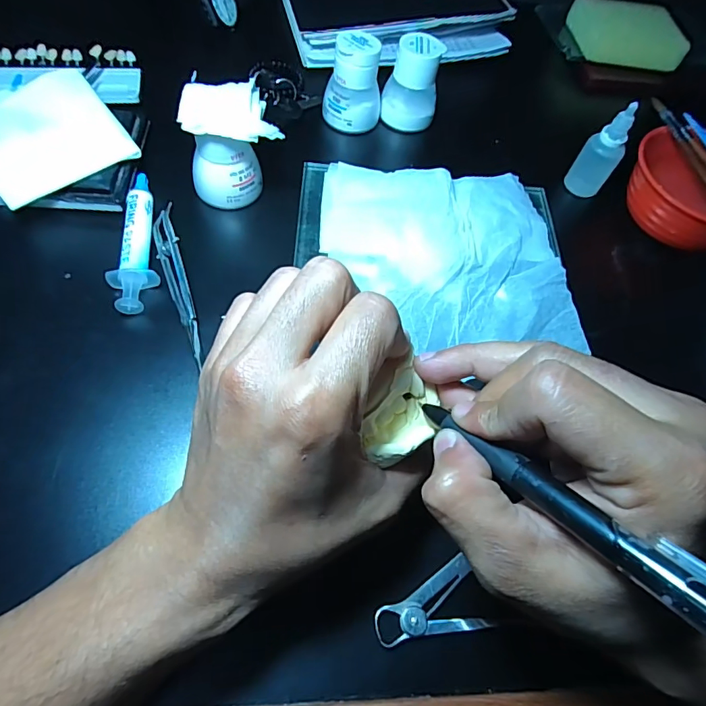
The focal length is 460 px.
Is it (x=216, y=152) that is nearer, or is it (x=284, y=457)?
(x=284, y=457)

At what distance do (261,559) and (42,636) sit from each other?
0.251 feet

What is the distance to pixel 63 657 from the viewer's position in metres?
0.15

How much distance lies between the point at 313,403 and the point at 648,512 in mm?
102

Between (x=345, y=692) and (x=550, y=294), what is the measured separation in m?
0.26

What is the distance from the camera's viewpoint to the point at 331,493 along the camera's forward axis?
16.4 centimetres

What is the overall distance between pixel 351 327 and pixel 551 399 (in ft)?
0.22

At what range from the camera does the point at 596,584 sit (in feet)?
0.47

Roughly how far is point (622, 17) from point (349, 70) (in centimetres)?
33.6

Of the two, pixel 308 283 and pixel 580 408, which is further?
pixel 308 283

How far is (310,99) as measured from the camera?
1.342 ft

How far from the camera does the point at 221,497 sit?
163 millimetres

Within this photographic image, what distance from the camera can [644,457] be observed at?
0.13m

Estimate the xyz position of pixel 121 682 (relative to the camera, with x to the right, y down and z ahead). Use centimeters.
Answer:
(-7.8, 11.1, 15.3)

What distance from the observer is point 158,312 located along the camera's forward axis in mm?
302

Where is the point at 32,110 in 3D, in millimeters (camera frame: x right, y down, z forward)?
(-224, -170, 321)

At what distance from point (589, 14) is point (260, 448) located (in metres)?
0.58

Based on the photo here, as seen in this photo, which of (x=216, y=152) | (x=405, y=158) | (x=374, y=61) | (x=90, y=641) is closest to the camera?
(x=90, y=641)

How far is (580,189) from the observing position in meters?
0.40

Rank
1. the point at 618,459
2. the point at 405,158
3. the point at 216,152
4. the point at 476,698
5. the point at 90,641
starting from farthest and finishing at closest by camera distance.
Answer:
the point at 405,158 > the point at 216,152 > the point at 476,698 > the point at 90,641 > the point at 618,459

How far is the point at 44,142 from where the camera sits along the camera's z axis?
1.022ft

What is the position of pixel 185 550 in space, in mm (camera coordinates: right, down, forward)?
(-61, 72, 166)
